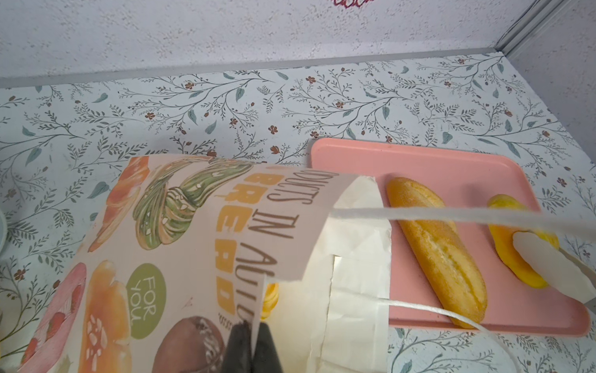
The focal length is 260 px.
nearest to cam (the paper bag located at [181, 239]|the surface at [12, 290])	the paper bag located at [181, 239]
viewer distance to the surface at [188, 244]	4.8 inches
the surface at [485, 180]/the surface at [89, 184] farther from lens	the surface at [485, 180]
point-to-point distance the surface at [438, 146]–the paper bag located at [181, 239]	20.8 inches
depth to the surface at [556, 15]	27.4 inches
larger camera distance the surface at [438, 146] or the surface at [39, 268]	the surface at [438, 146]
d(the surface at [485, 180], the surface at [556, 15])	17.6 inches
